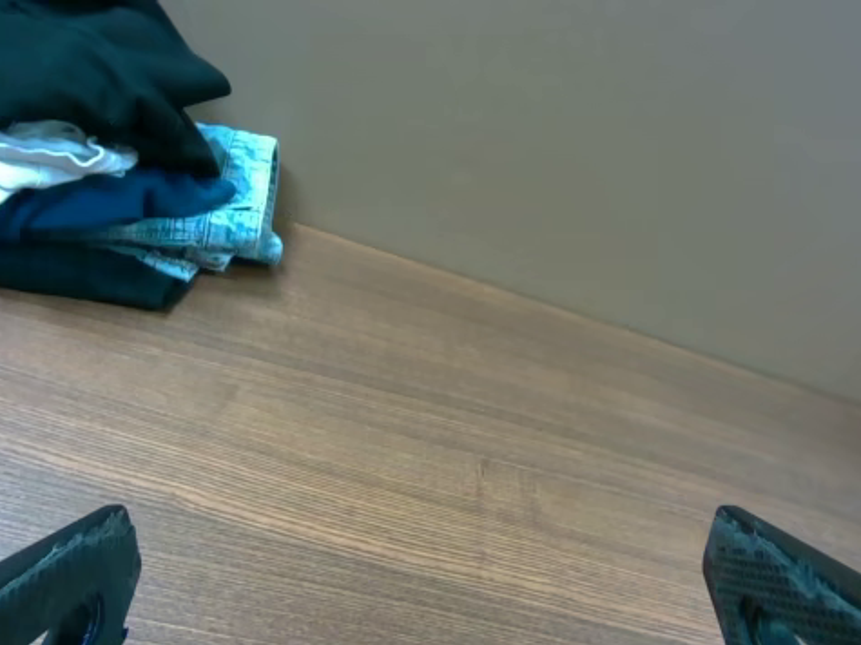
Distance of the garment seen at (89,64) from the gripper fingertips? Roughly 373 millimetres.
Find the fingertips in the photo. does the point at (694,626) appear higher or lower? Lower.
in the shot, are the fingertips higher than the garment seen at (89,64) No.
